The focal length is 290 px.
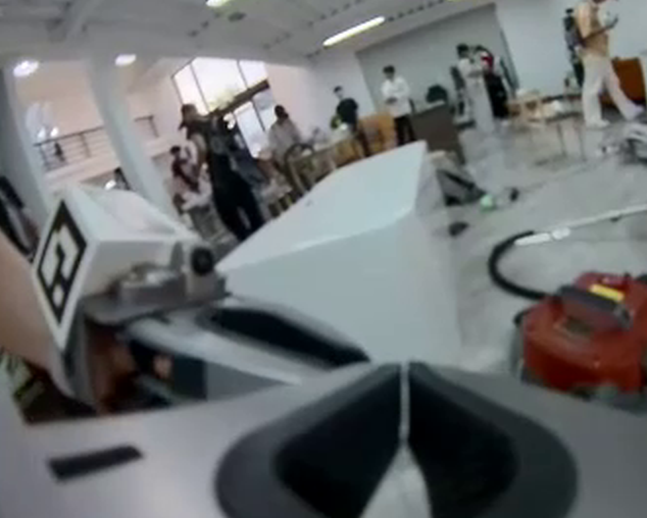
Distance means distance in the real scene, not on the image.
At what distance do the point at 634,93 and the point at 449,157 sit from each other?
9.982 feet

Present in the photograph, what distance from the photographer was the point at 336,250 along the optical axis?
2.736 feet

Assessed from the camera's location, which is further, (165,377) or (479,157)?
(479,157)

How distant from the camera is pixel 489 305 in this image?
1.074 m

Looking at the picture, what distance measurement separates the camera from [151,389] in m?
0.133

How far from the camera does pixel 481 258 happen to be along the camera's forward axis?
53.74 inches

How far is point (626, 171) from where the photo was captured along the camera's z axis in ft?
4.065

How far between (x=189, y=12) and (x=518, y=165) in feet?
13.608

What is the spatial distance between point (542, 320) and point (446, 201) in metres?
1.915

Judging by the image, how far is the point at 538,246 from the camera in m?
1.190

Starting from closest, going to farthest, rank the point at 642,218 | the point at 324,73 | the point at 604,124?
the point at 642,218
the point at 604,124
the point at 324,73

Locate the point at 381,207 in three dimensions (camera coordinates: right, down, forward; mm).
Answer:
(177, -162, 899)

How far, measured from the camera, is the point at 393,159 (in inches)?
64.33

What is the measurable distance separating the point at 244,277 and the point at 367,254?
1.493ft

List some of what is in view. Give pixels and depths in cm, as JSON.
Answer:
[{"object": "vacuum cleaner", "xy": [598, 334], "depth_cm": 31.6}]

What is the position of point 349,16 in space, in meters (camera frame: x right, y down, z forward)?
(0.253, -4.336, 4.336)

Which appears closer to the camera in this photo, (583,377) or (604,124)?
(583,377)

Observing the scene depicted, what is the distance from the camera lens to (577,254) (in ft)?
3.272
